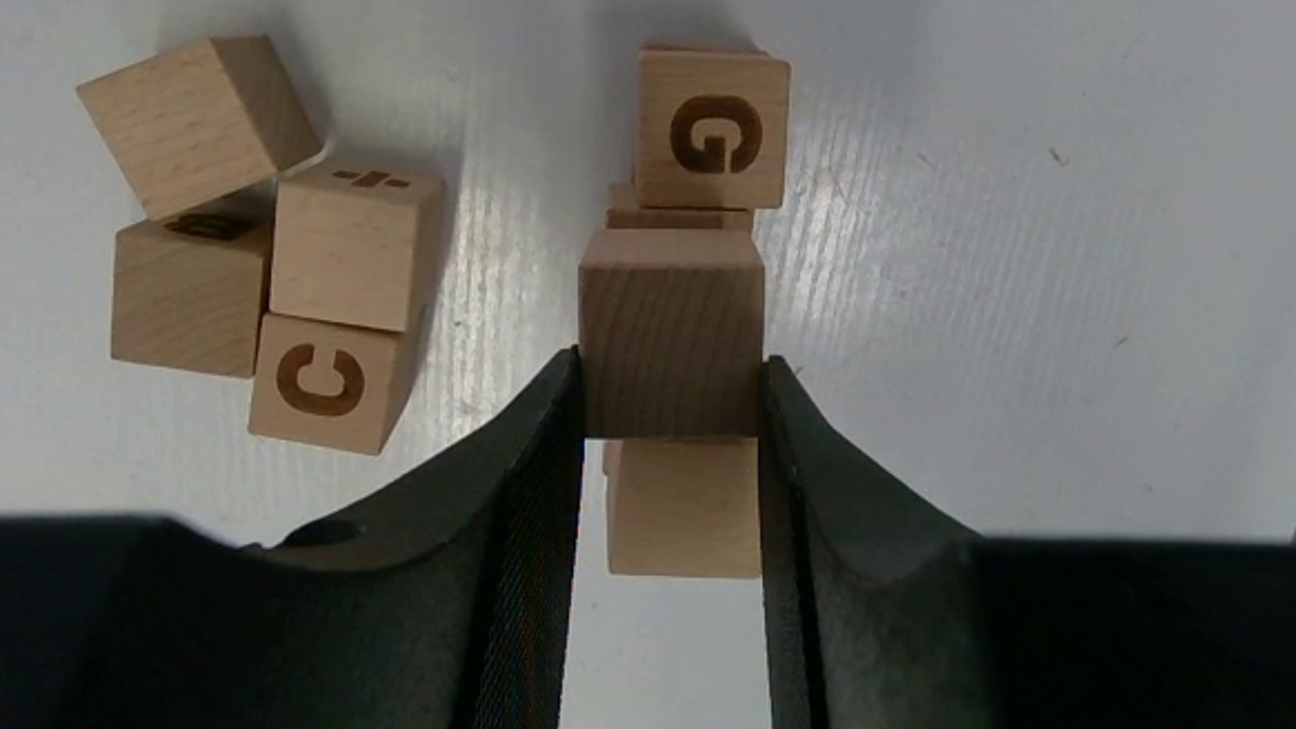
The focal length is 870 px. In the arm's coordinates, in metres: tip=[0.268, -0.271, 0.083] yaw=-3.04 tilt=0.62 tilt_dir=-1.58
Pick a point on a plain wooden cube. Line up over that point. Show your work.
Plain wooden cube: pixel (672, 310)
Going straight down, the gripper lands at: (673, 368)
Offset right in the image ≈ 0.000 m
Offset up in the image ≈ 0.011 m
Image right, in the arm's axes = (cos(yaw), sin(yaw)) = (cos(-3.04), sin(-3.04)) = (-0.995, -0.101)
Image up, in the arm's axes = (-sin(yaw), cos(yaw)) = (0.101, -0.995)
Move = offset right * image right + offset up * image up = 0.000 * (-0.995, -0.101) + 0.011 * (0.101, -0.995) = (0.001, -0.011) m
Target = tip + move = (0.268, -0.271) + (0.001, -0.011) = (0.269, -0.282) m
Length of the move = sqrt(0.001^2 + (-0.011)^2) = 0.011 m
Already lined up (within 0.02 m)? 0.011 < 0.02, so yes
